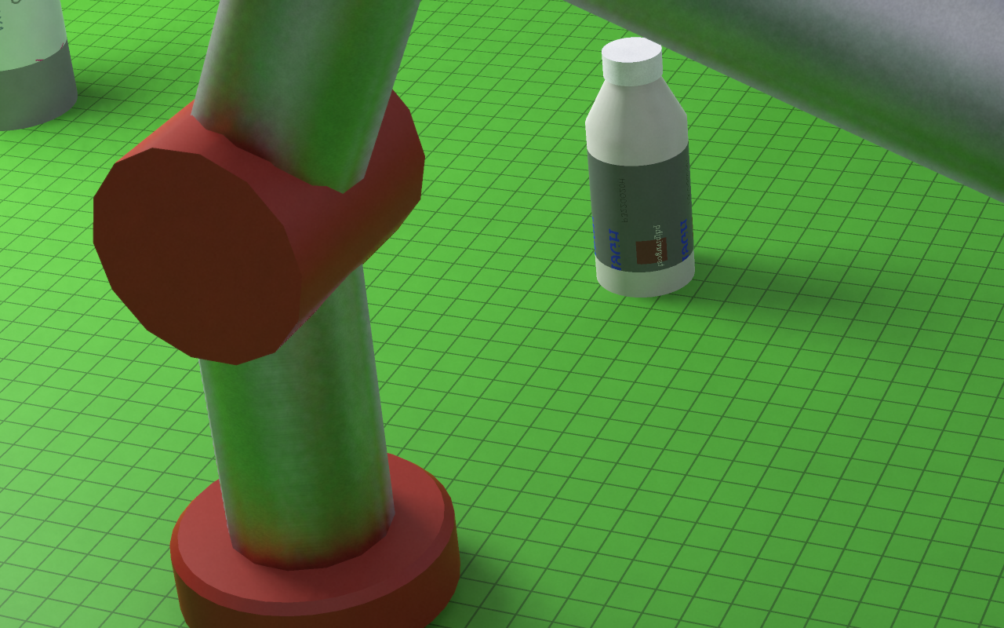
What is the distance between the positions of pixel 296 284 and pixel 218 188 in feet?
0.15

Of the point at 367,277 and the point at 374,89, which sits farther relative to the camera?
the point at 367,277

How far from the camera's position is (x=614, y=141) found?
3.985ft

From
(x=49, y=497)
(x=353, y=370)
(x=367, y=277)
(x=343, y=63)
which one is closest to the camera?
(x=343, y=63)

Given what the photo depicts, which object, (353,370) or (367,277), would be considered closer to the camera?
(353,370)

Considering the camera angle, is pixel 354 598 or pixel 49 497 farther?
pixel 49 497

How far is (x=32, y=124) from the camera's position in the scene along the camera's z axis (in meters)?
1.50

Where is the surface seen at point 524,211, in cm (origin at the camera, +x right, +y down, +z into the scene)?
(1.2, -5.7, 134.9)

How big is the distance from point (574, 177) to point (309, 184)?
47.4cm

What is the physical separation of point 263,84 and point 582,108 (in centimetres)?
58.1

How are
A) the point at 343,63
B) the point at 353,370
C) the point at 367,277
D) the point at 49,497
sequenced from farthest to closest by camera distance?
the point at 367,277
the point at 49,497
the point at 353,370
the point at 343,63

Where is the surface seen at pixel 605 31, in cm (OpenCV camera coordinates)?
(6.6, -18.0, 155.0)

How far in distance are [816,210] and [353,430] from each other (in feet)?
1.35

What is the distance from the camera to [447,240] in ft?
4.36

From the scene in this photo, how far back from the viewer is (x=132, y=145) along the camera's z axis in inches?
57.66

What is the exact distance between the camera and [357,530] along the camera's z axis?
3.333 ft

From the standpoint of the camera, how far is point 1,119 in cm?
149.4

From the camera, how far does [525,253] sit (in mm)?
1307

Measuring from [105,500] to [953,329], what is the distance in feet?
1.38

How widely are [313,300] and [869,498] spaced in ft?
0.98

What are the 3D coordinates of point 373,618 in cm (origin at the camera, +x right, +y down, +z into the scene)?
(-5.3, 12.6, 100.6)

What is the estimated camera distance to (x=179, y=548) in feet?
3.41

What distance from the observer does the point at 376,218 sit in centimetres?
96.1
